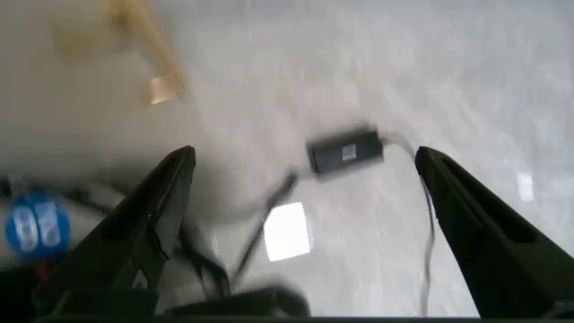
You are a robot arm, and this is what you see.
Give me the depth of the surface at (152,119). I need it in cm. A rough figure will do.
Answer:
78 centimeters.
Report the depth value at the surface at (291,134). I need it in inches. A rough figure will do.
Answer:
34 inches.
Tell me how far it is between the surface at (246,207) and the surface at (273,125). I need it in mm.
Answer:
250 millimeters.
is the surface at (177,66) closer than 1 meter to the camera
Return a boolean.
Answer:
True
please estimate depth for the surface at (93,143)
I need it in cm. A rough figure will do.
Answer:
75 centimeters.
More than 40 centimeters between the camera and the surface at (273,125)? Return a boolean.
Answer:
True
